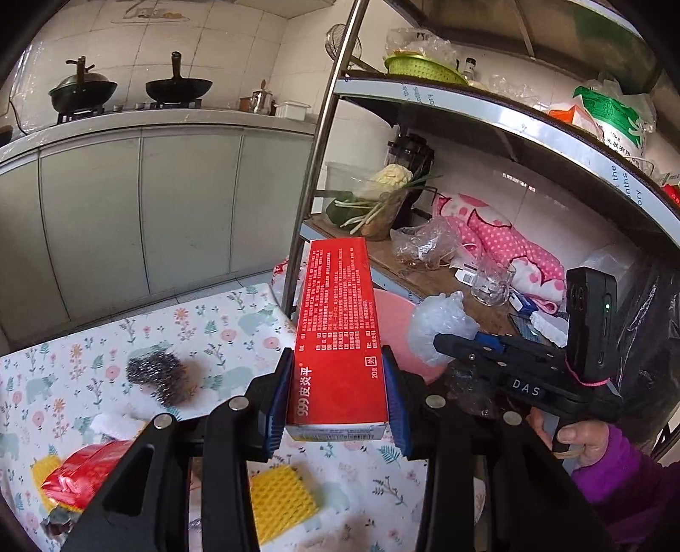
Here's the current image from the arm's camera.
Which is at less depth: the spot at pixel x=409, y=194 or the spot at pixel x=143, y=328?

The spot at pixel x=143, y=328

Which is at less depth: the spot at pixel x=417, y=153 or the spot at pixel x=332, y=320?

The spot at pixel x=332, y=320

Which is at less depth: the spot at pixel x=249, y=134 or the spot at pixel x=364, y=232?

The spot at pixel x=364, y=232

